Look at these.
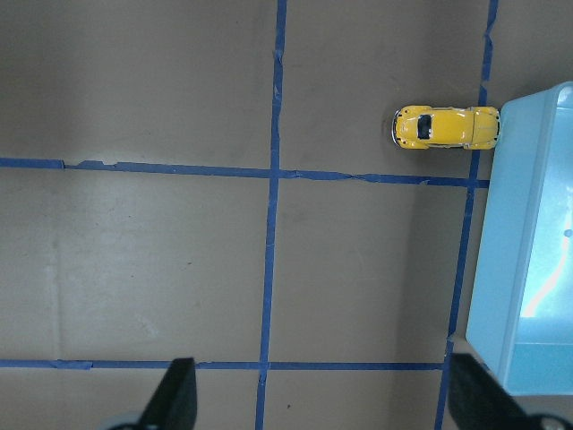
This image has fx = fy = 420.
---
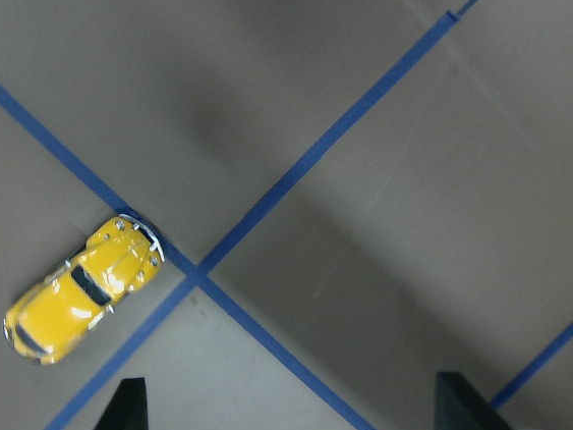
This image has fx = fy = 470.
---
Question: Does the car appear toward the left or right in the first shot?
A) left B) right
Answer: B

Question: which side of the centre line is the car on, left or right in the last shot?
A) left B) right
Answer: A

